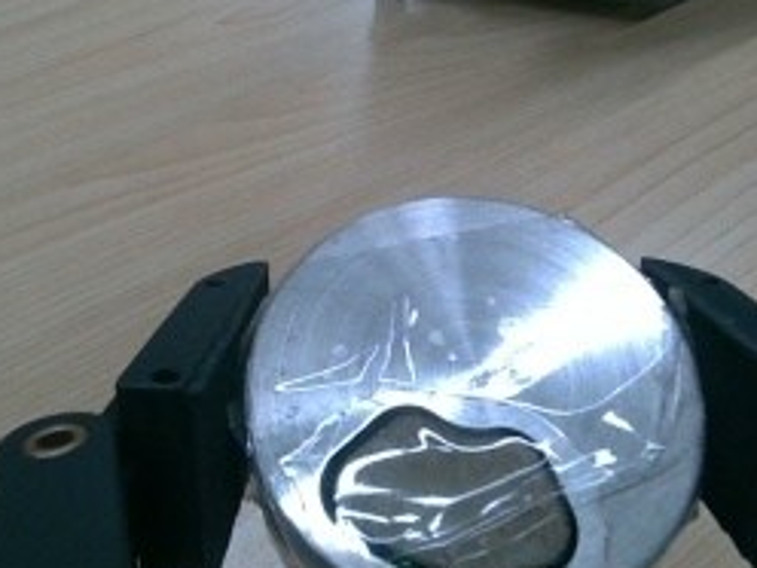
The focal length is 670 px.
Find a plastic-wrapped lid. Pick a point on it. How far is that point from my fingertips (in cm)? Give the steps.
Where the fingertips would meet: pixel (441, 313), depth ≈ 11.4 cm
Plastic-wrapped lid: pixel (477, 407), depth ≈ 7.9 cm
Forward = object depth - fingertip depth = 7.9 - 11.4 = -3.5 cm
Right of the fingertips ≈ 0.1 cm
Down from the fingertips ≈ 0.9 cm
Distance = √(forward² + right² + down²) = √((-3.5)² + 0.1² + 0.9²) = 3.6 cm
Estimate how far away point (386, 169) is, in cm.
30.1
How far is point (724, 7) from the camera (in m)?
0.375
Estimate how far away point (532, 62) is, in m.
0.346
